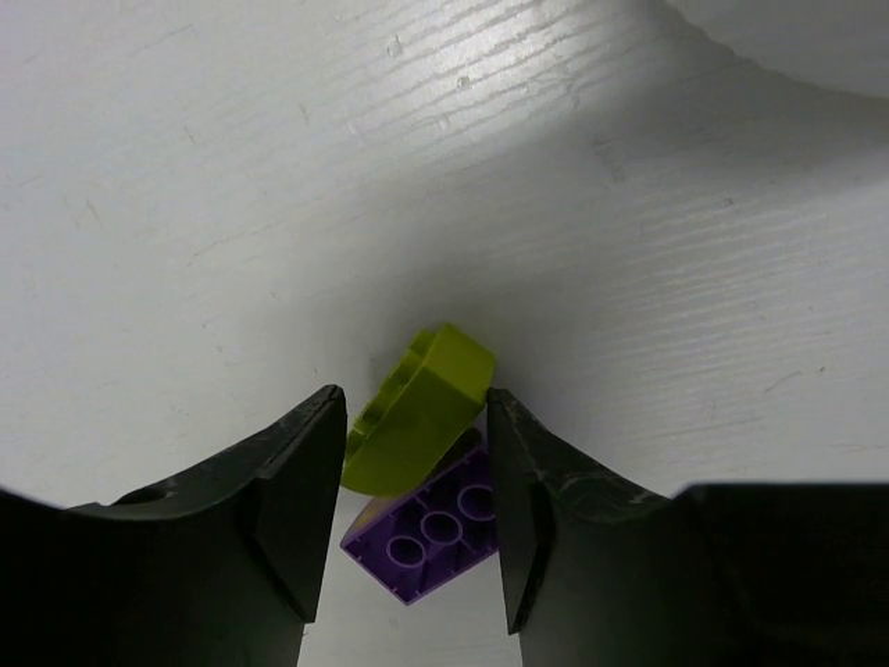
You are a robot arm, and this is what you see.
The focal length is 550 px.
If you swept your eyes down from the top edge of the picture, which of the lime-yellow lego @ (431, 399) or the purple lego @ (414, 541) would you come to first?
the lime-yellow lego

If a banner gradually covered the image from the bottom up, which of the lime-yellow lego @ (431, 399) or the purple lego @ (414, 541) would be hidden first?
the purple lego

